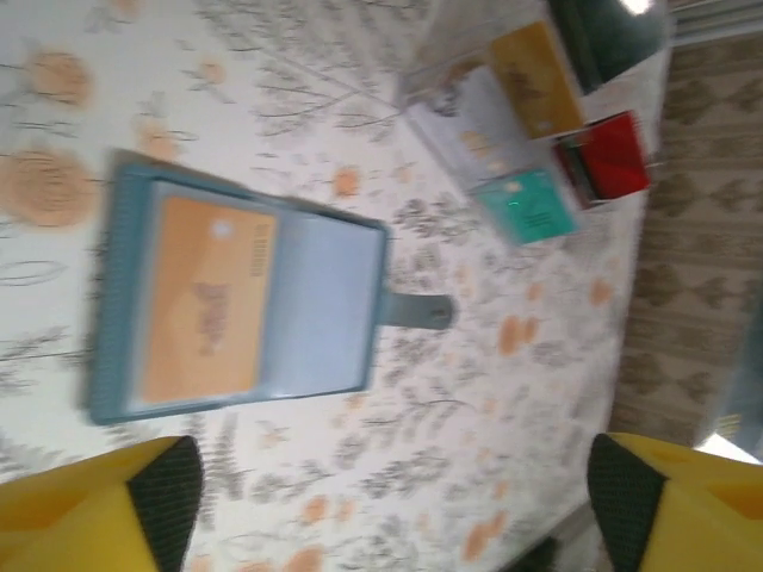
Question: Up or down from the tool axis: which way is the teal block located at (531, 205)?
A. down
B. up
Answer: A. down

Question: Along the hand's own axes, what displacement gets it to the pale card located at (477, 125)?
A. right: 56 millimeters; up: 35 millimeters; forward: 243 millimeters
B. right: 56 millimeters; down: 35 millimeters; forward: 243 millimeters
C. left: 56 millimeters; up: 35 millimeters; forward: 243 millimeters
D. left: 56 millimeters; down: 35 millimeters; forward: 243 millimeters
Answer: A. right: 56 millimeters; up: 35 millimeters; forward: 243 millimeters

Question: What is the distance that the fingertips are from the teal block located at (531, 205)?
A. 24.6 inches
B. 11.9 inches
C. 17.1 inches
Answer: B. 11.9 inches

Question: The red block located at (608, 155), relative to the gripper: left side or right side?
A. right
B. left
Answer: A. right

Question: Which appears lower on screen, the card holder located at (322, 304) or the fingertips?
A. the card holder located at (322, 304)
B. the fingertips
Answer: B. the fingertips

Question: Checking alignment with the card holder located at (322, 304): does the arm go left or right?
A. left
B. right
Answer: A. left

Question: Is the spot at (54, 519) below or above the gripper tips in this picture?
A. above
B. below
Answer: B. below

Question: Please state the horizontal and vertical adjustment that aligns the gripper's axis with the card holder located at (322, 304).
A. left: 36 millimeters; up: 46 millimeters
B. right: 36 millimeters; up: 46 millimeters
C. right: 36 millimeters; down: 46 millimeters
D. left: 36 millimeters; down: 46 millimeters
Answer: D. left: 36 millimeters; down: 46 millimeters

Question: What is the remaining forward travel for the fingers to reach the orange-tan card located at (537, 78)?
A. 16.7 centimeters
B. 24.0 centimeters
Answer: B. 24.0 centimeters

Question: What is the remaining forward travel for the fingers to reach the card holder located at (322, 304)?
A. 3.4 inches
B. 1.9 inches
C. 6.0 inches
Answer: C. 6.0 inches

